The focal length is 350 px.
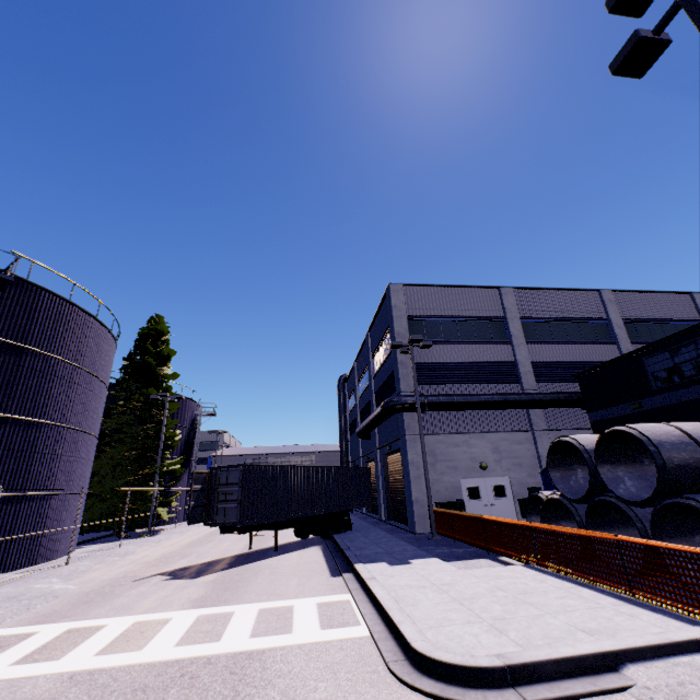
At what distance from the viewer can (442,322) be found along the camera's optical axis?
23.5 m

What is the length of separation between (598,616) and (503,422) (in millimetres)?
15775

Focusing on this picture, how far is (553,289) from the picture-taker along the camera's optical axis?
25.4 metres

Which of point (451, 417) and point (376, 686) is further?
point (451, 417)

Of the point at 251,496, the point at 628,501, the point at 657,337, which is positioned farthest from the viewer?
the point at 657,337

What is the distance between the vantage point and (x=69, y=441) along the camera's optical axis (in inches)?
696

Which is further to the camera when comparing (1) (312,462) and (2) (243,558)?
(1) (312,462)

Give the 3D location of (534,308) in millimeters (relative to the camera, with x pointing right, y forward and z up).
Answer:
(13016, 24719, 2897)

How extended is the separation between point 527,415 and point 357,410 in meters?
18.2

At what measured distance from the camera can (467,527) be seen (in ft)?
46.7

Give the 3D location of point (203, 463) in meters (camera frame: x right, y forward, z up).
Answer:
(-30.85, 73.94, -23.91)

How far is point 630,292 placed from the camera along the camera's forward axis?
26.5m

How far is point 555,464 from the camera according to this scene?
474 inches

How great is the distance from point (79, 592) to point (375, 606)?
976cm

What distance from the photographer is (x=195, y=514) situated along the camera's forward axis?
1475 cm

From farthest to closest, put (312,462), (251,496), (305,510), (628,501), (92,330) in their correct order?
1. (312,462)
2. (92,330)
3. (305,510)
4. (251,496)
5. (628,501)

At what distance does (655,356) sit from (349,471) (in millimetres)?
16603

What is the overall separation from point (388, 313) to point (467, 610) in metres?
18.4

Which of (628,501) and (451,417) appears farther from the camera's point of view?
(451,417)

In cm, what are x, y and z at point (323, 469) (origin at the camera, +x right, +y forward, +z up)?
(-149, 1948, -667)

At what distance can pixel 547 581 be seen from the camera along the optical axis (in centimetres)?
854

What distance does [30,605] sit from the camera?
9.66 m

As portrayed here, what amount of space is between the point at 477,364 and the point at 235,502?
635 inches
